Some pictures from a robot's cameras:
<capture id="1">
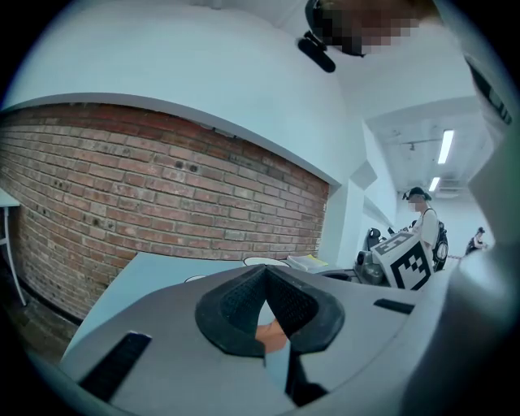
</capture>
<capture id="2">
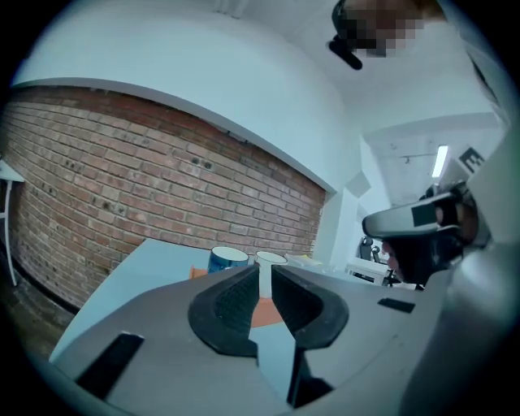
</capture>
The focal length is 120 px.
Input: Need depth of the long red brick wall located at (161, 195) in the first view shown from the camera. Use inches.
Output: 18.1 inches
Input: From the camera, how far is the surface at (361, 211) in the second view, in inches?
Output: 58.9 inches
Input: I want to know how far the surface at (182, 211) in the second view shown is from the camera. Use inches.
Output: 21.3 inches
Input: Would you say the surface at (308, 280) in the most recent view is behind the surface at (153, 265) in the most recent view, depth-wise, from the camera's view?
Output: no
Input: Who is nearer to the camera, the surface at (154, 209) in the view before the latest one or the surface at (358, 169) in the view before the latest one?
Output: the surface at (154, 209) in the view before the latest one
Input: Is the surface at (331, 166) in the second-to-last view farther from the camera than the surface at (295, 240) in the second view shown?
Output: no
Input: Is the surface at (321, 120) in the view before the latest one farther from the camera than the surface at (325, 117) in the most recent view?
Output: no
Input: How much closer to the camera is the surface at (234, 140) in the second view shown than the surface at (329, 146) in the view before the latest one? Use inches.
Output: 5.5 inches
